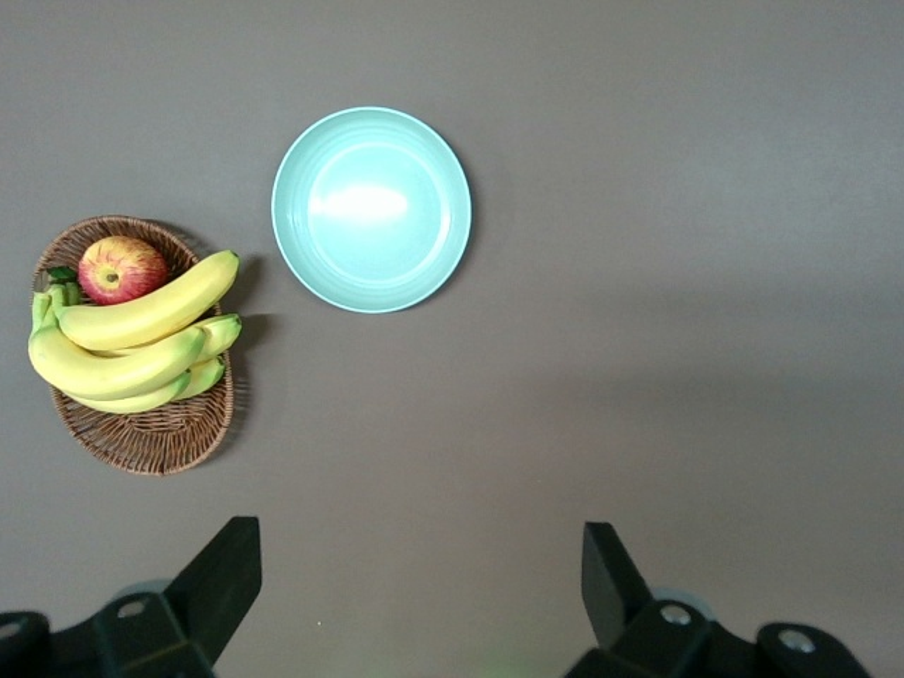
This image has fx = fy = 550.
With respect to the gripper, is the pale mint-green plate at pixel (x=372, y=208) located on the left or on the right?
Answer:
left
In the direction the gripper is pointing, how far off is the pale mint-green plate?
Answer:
around 0.406 metres
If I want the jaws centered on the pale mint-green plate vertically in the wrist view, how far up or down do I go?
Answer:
0.166 metres up
